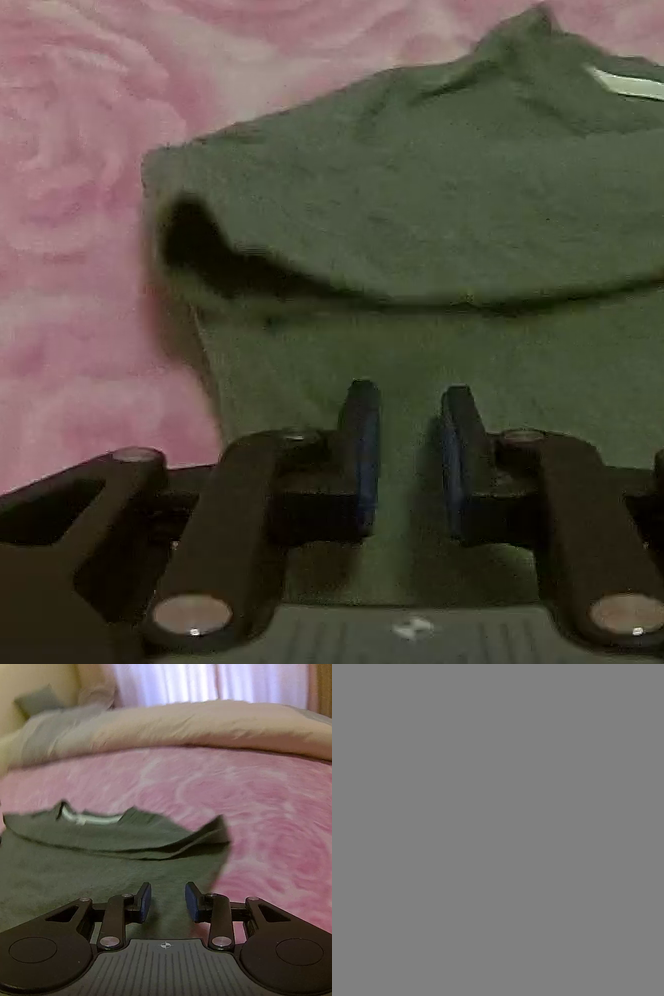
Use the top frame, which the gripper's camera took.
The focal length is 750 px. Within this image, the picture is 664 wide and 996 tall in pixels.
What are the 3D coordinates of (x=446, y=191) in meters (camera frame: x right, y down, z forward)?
(0.029, -0.036, 0.188)

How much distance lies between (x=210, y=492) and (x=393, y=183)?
11.8cm

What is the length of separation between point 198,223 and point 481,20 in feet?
0.527

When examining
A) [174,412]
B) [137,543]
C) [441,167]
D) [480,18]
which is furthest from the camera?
[480,18]

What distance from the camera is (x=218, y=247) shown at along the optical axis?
0.575ft

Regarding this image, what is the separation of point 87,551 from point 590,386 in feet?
0.423

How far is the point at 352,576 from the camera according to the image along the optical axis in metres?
0.145

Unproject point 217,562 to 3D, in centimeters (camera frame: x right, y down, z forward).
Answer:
(-1.2, 2.4, 7.4)

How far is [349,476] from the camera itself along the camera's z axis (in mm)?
103

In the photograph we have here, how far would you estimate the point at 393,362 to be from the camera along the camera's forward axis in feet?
0.550

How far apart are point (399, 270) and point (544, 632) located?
121 mm

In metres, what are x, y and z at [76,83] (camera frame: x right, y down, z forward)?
(-0.086, -0.078, 0.226)

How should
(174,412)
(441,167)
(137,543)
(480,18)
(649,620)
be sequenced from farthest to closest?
(480,18), (441,167), (174,412), (137,543), (649,620)

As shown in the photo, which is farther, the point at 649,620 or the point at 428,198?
the point at 428,198

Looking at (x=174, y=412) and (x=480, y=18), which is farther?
(x=480, y=18)

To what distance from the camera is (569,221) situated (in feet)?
0.614

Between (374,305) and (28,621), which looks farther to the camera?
(374,305)

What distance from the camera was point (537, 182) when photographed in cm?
19.2

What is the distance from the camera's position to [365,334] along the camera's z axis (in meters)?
0.170

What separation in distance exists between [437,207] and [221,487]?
0.115 meters

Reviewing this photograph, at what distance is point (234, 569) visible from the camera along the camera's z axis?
0.239 ft

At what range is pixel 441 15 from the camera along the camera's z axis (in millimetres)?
267

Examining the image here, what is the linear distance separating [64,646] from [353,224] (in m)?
0.135
